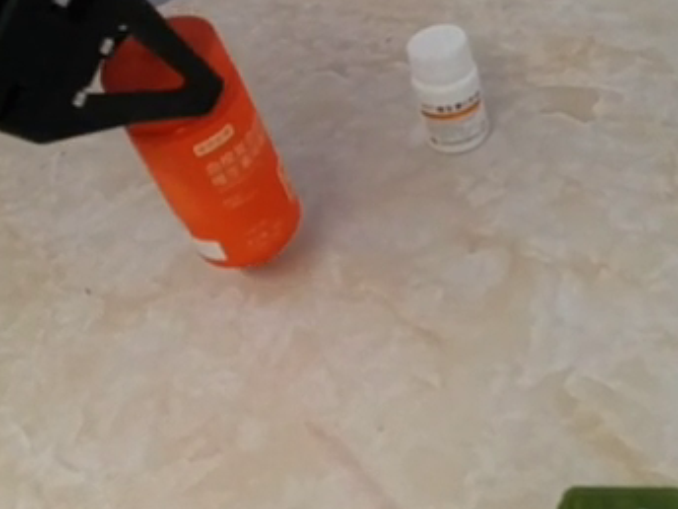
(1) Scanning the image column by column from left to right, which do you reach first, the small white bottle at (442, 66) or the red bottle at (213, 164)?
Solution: the red bottle
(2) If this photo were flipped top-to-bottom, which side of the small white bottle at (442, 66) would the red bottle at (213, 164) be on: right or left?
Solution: left
